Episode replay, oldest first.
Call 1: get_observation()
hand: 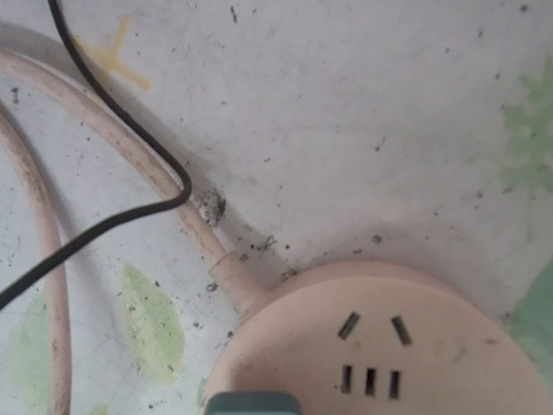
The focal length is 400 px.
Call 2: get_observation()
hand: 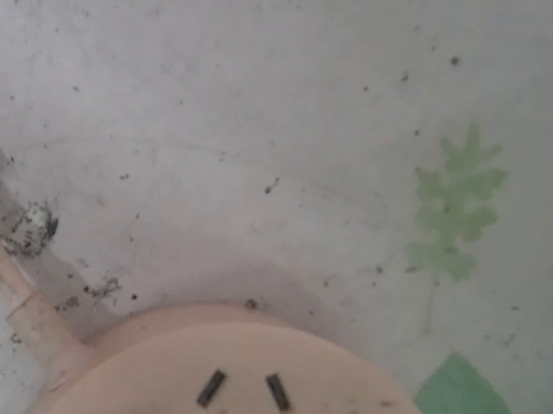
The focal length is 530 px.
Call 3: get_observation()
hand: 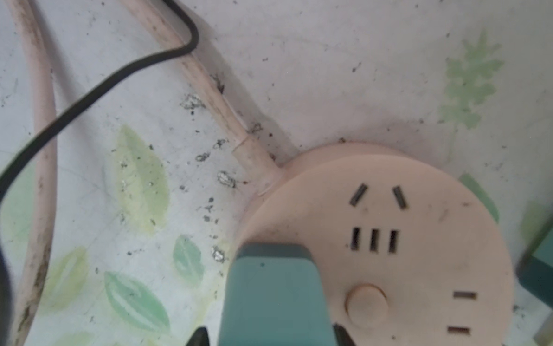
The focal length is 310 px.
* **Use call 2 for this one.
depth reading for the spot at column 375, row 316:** 149mm
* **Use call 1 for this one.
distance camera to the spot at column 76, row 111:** 145mm
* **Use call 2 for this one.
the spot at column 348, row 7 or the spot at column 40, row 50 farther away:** The spot at column 348, row 7
